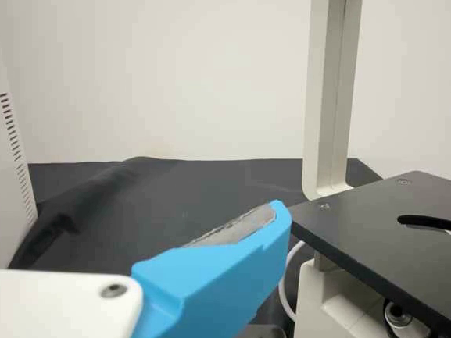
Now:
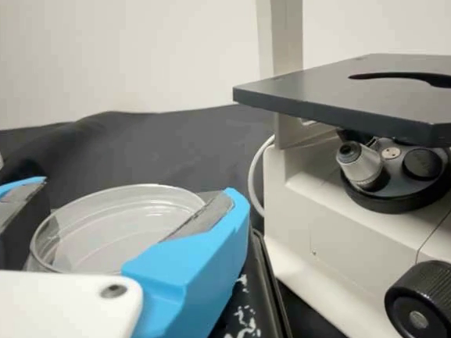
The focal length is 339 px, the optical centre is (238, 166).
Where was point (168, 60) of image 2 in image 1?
[202, 116]
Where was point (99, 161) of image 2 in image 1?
[128, 219]
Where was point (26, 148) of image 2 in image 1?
[60, 200]
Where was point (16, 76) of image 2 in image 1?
[57, 117]
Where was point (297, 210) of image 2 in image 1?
[332, 336]
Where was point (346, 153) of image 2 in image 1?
[396, 316]
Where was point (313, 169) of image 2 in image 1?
[351, 292]
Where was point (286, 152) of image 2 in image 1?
[325, 275]
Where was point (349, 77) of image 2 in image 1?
[398, 220]
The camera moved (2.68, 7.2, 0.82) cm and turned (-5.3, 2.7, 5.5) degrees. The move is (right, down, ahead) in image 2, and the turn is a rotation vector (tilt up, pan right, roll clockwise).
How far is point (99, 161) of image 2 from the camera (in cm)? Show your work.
Same point in image 1: (128, 219)
Lens distortion: small
Corrected for the turn = (128, 219) rotated by (5.3, -2.7, -5.5) degrees = (116, 199)
Shift in y = 199 - 161 = 38 px
Pixels from centre = 199 - 166 = 33 px
Depth = (focal length * move down - pixels from centre * move ahead) / shift = (339 * 7.2 - 33 * 0.82) / 38 = (2440.8 - 27.06) / 38 = 2413.74 / 38 = 63.5 cm
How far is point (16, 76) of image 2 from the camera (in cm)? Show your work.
Same point in image 1: (57, 117)
Lens distortion: small
Corrected for the turn = (57, 117) rotated by (5.3, -2.7, -5.5) degrees = (27, 102)
Shift in y = 102 - 76 = 26 px
Pixels from centre = 102 - 166 = -64 px
Depth = (focal length * move down - pixels from centre * move ahead) / shift = (339 * 7.2 - (-64) * 0.82) / 26 = (2440.8 - (-52.48)) / 26 = 2493.28 / 26 = 95.9 cm
